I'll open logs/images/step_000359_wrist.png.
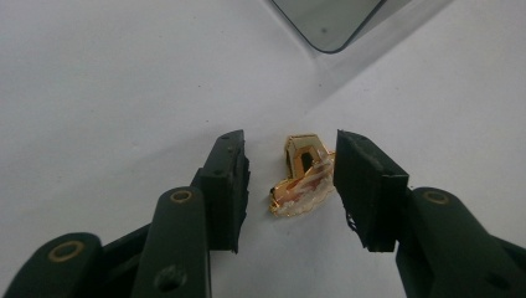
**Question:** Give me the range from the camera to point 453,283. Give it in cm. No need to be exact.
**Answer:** roughly 5 cm

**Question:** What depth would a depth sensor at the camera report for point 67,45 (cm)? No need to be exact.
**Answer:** roughly 11 cm

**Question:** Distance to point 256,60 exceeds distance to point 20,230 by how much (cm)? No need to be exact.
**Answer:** roughly 3 cm

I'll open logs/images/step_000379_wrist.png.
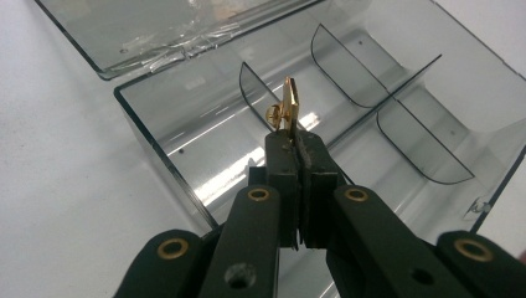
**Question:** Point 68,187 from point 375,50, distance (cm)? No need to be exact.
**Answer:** roughly 21 cm

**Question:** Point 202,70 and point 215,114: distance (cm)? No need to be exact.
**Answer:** roughly 3 cm

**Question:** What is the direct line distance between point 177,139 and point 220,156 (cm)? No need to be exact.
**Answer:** roughly 2 cm

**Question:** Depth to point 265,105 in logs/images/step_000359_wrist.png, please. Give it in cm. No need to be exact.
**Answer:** roughly 12 cm

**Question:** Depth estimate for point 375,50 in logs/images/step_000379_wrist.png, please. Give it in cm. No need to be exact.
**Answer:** roughly 20 cm

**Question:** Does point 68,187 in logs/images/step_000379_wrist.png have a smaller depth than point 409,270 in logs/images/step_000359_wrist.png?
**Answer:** nope

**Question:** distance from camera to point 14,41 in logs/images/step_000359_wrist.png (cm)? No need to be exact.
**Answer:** roughly 11 cm

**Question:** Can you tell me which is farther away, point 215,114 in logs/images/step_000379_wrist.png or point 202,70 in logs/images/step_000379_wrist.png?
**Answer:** point 215,114 in logs/images/step_000379_wrist.png

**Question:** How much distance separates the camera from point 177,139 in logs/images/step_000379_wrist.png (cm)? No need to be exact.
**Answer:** roughly 14 cm

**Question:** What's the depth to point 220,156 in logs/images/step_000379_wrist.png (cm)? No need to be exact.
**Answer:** roughly 14 cm

